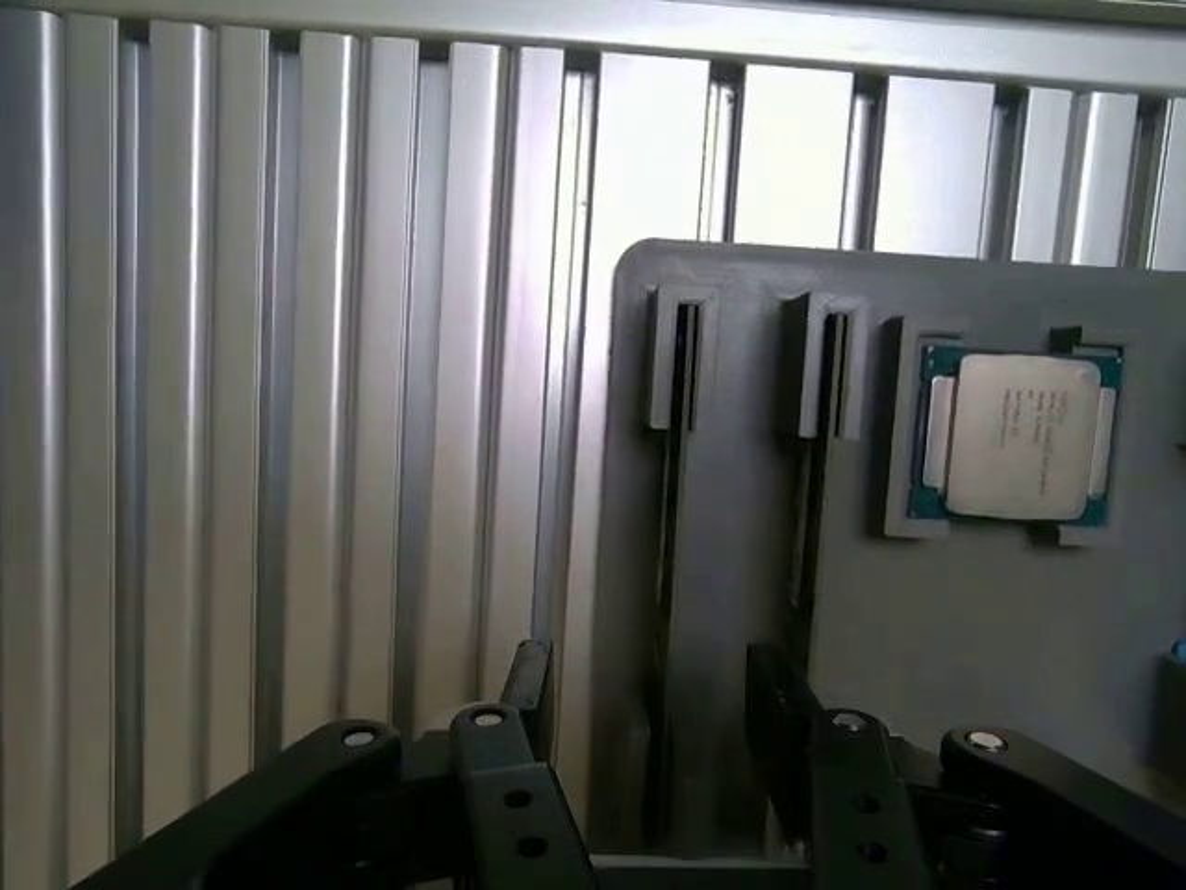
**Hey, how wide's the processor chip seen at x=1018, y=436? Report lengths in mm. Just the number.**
52

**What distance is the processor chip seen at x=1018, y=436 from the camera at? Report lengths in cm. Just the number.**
18.6

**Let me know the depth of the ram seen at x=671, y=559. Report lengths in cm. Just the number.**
19.8

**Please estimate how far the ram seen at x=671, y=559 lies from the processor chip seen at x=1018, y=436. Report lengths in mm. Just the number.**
95

